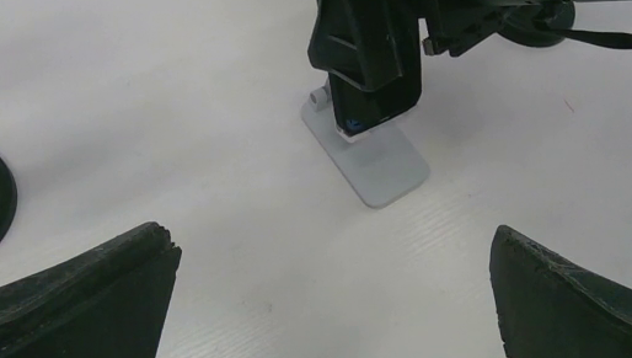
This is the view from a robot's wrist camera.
Relative to the camera, the spot at column 448, row 245 sits at a depth of 16.3 inches.
From where the picture was taken, the spot at column 122, row 139 is about 16.5 inches away.
The distance of the spot at column 444, row 250 from the spot at column 448, row 245 is about 0.2 inches.
For the spot at column 444, row 250 versus the spot at column 518, row 277, the deeper object is the spot at column 444, row 250.
Relative to the camera, the spot at column 95, row 79 sits at a depth of 17.4 inches.
Comparing how far the spot at column 153, row 330 and the spot at column 587, row 107 are from the camera, the farther is the spot at column 587, row 107.
Straight-line distance, the spot at column 122, row 139 to the spot at column 587, row 107: 16.8 inches.
